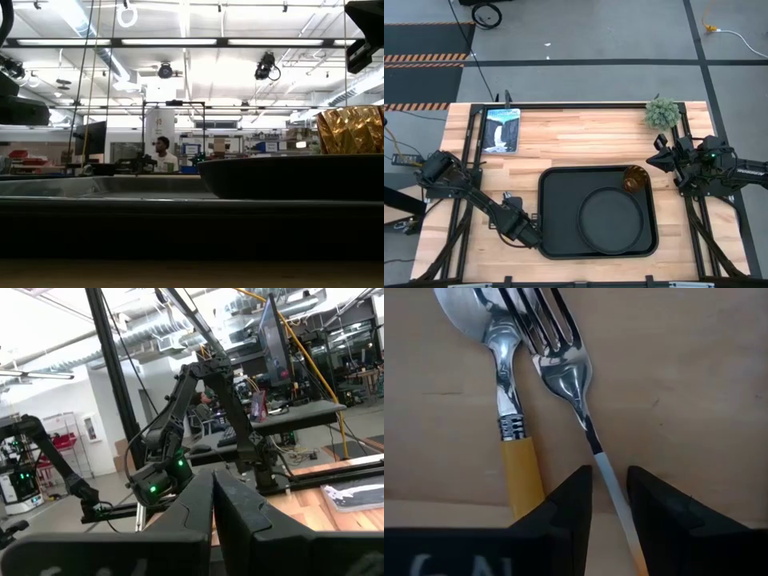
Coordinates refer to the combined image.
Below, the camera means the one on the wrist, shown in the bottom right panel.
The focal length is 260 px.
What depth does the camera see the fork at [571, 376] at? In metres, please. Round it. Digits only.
0.10
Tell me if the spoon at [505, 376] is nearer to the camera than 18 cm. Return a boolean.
True
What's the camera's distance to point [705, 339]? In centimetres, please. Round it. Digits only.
9
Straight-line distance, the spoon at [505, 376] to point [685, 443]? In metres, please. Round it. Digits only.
0.07
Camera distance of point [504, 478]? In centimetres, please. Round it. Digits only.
11
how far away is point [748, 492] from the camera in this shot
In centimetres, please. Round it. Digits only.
10
